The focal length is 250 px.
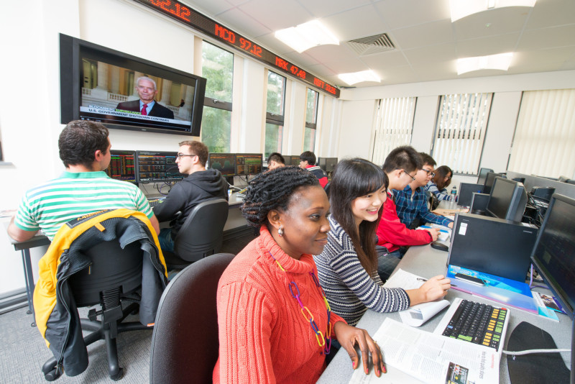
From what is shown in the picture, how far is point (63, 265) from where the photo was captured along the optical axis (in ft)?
3.44

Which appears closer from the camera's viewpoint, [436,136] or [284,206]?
[284,206]

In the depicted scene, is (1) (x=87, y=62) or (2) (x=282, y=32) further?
(2) (x=282, y=32)

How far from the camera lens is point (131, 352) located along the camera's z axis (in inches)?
60.0

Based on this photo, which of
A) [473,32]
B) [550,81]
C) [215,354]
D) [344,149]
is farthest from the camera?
[344,149]

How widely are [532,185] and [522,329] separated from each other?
8.96 ft

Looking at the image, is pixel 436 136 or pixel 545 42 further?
pixel 436 136

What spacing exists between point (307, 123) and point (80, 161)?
15.2 ft

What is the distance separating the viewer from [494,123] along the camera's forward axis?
4.95m

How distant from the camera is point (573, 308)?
0.72m

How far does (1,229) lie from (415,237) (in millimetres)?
2963

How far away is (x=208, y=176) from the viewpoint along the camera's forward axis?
1990mm

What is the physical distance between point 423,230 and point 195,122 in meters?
2.69

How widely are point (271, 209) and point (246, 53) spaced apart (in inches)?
140

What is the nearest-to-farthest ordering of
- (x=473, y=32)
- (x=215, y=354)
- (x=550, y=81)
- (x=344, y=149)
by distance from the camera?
(x=215, y=354), (x=473, y=32), (x=550, y=81), (x=344, y=149)

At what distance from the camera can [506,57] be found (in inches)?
153

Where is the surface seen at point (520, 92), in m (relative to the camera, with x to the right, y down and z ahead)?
(4.42, -1.89, 4.66)

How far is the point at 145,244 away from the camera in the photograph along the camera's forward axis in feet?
3.81

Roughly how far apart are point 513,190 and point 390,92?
4944mm

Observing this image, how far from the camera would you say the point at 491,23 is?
2.89 meters

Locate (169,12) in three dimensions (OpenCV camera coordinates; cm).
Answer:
(-124, -190, 260)

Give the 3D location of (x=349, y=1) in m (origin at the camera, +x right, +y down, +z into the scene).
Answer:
(0.67, -2.06, 2.66)

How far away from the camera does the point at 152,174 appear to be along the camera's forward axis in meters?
2.45
